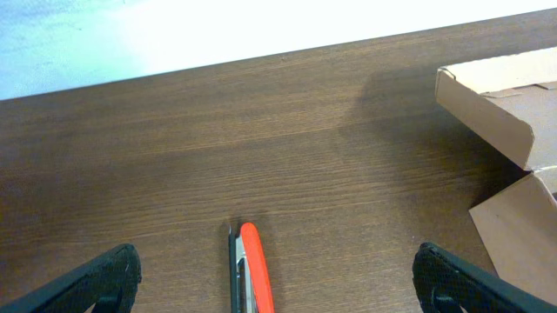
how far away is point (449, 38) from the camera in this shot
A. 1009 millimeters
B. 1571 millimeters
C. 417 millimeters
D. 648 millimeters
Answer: C. 417 millimeters
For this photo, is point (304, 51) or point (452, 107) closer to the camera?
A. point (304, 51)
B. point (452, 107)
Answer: B. point (452, 107)
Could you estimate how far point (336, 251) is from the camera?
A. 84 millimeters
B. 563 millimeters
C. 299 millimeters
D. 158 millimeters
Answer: C. 299 millimeters
